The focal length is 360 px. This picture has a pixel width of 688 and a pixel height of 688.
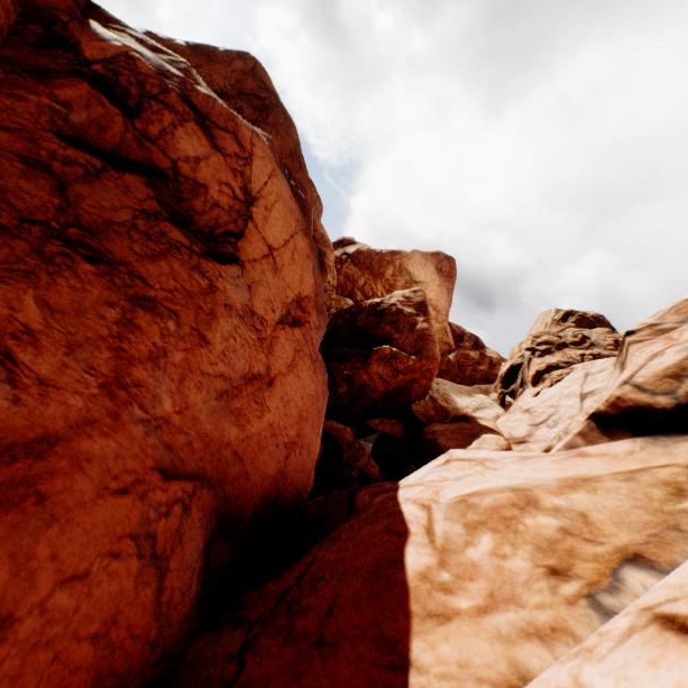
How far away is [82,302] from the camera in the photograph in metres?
5.61

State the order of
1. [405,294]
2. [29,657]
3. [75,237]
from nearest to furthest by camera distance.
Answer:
[29,657]
[75,237]
[405,294]

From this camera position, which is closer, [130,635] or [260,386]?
[130,635]

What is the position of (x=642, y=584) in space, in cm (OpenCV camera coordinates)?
(397, 319, 479)

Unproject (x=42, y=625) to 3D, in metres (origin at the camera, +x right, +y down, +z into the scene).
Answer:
(-3.12, 2.91, 3.72)

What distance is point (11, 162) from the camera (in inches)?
258

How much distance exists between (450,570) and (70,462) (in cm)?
560

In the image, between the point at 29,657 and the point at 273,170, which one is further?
the point at 273,170

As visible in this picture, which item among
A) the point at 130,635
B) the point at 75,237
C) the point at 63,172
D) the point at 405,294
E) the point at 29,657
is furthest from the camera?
the point at 405,294

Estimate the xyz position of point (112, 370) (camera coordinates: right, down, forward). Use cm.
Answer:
(-360, 42, 560)

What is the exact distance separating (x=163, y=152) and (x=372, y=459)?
2725 cm

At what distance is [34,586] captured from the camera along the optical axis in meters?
3.68

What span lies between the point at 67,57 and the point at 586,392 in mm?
28872

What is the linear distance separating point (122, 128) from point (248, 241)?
4.07 meters

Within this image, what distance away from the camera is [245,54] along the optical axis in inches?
1236

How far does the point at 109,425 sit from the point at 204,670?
4425 millimetres

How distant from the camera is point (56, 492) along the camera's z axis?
404 centimetres

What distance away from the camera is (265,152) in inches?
509

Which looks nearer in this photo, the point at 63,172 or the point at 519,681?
the point at 519,681

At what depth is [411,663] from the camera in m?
4.77

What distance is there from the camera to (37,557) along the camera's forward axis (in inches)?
145

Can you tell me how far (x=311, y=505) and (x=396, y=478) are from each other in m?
20.9

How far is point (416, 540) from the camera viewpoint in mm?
6324
